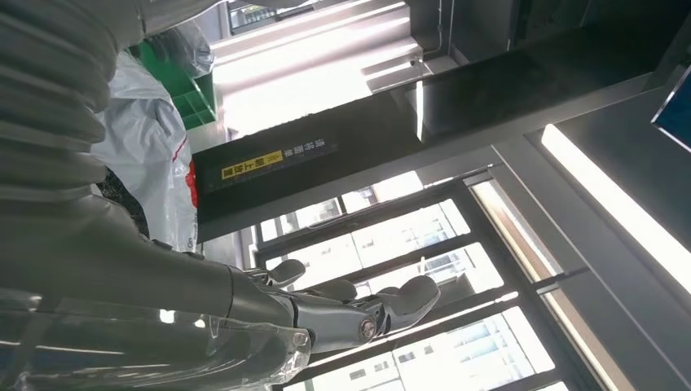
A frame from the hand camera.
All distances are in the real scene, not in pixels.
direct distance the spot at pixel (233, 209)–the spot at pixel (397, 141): 226 mm
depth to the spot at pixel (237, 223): 443 mm
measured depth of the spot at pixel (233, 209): 439 mm
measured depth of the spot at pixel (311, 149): 470 mm
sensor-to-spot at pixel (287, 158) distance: 467 mm
